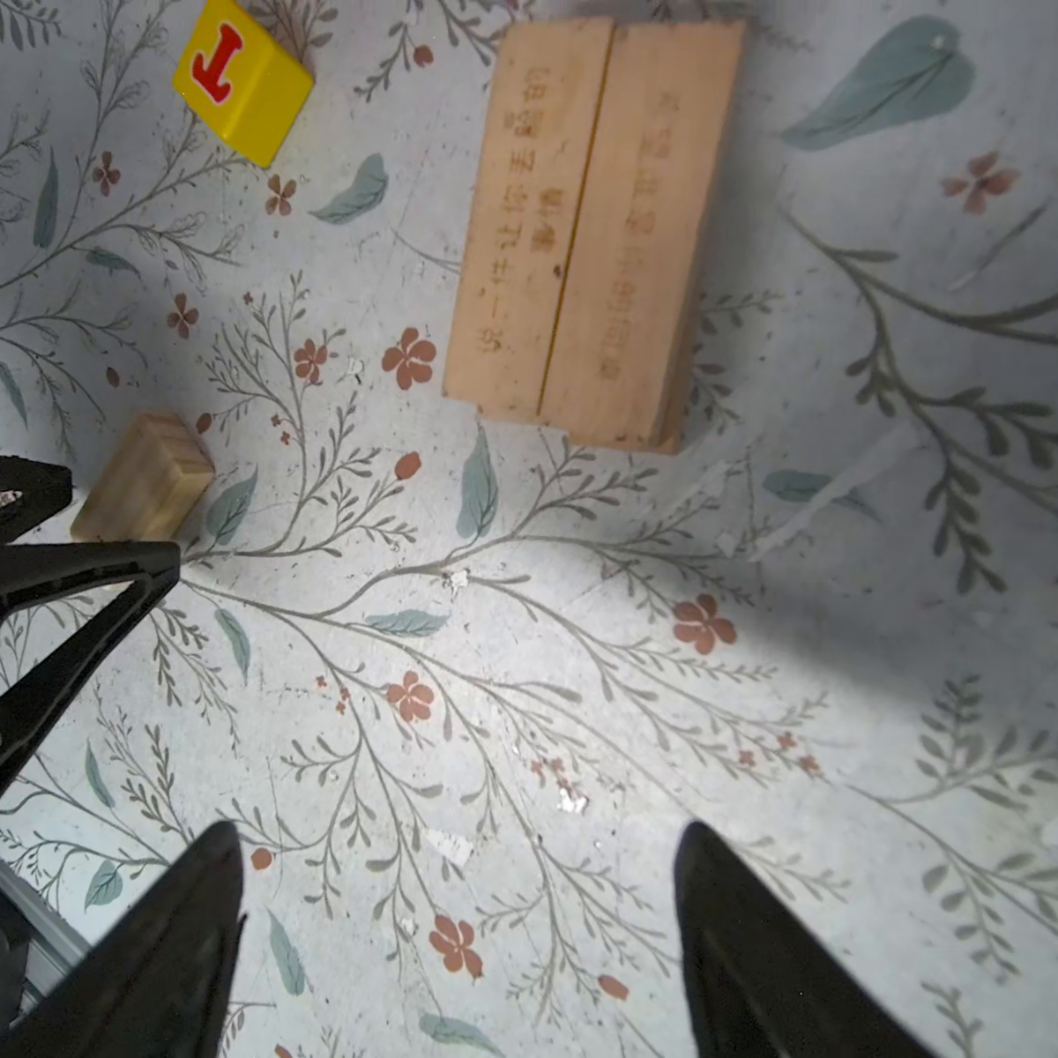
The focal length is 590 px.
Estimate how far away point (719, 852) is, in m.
0.084
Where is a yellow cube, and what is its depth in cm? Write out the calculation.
Position in the image: (240, 78)
Opposite edges: (203, 119), (276, 43)
Span in pixels = √((276 − 203)² + (119 − 43)²) = 105 px
Actual span ≈ 2.9 cm
Depth = focal length × actual span ÷ span in pixels = 590 × 2.9 ÷ 105 = 16.3 cm
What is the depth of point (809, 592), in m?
0.137
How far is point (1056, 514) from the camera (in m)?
0.118
